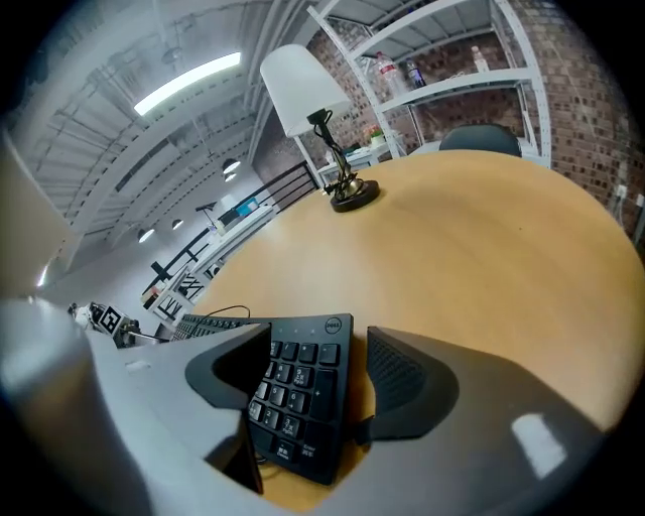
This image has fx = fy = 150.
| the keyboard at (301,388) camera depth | 0.085 meters |
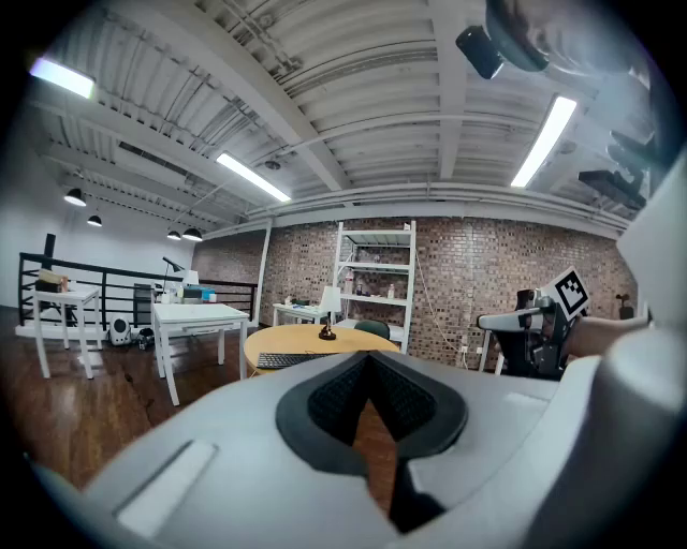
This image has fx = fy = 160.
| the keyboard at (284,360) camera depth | 0.709 meters |
